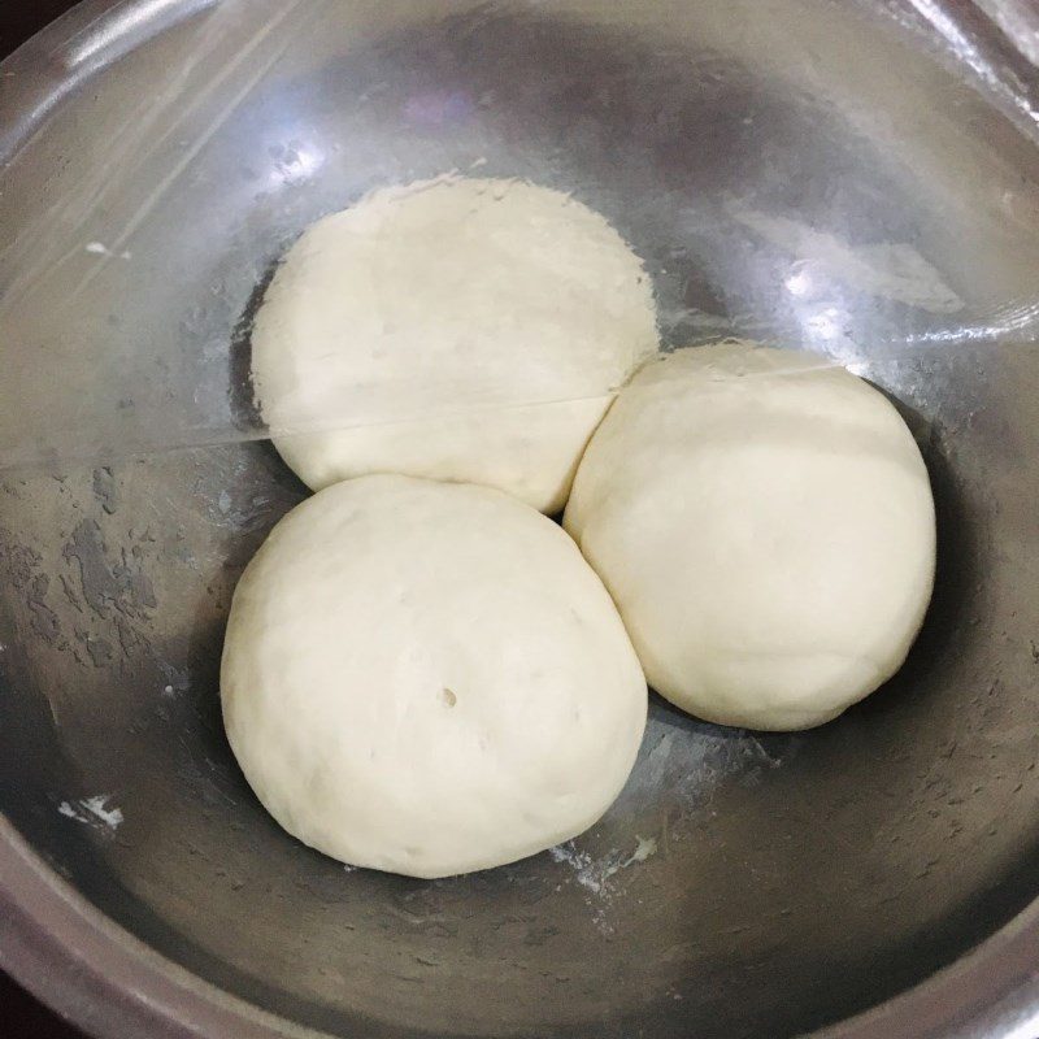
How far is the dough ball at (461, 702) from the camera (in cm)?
28.0
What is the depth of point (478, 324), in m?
0.311
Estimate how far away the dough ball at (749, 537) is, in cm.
29.9
